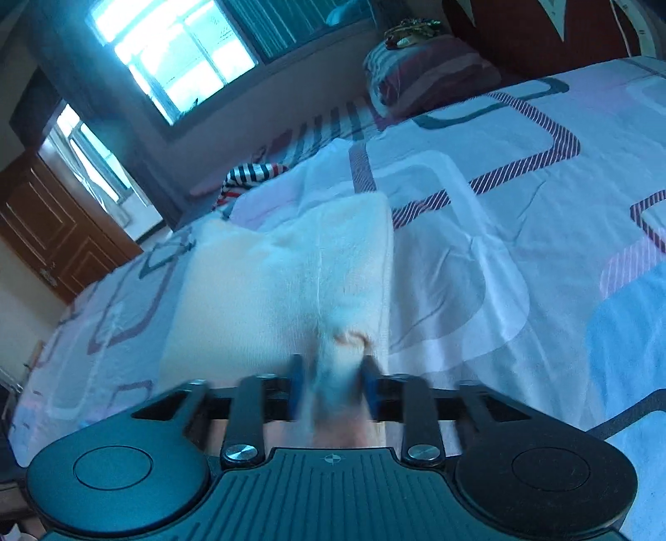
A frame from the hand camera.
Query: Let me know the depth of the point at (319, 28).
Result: 1.543 meters
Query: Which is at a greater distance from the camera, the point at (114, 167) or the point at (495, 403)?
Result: the point at (114, 167)
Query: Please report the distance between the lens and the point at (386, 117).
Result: 1.155 meters
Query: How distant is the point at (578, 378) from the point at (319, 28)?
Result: 2.289 meters
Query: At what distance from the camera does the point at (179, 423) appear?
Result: 0.063 meters
